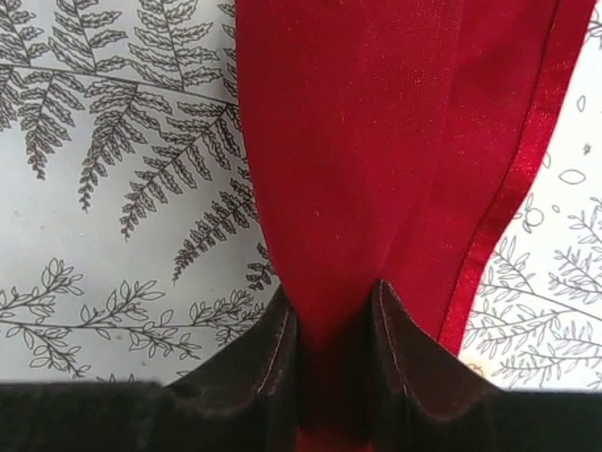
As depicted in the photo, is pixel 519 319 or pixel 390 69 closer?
pixel 390 69

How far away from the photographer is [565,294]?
0.587 ft

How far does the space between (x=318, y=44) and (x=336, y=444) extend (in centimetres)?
9.8

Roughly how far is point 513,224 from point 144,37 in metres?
0.124

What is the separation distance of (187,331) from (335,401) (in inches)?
2.05

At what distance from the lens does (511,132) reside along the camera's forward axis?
0.503 ft

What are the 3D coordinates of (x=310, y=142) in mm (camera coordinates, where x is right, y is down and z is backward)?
(2, -19, -120)

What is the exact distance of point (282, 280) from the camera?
0.402 ft

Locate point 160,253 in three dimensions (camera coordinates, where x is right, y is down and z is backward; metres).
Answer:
(-0.039, 0.008, -0.148)

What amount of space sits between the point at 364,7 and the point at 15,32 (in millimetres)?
83

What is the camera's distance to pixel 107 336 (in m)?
0.151

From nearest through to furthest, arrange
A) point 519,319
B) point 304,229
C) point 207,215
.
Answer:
point 304,229
point 207,215
point 519,319

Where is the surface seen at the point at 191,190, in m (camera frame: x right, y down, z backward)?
(-0.030, -0.010, -0.145)

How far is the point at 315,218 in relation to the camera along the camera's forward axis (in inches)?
4.74

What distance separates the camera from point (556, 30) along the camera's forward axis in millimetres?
149

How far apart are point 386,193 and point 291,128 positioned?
0.029 metres

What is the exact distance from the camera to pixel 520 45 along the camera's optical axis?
149 millimetres

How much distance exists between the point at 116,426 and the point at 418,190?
11.9 cm

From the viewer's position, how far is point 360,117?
0.122m

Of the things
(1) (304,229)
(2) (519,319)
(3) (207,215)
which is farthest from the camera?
(2) (519,319)

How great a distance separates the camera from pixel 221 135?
0.143 metres

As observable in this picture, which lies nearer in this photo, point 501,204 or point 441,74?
point 441,74

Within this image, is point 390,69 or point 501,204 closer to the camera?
point 390,69
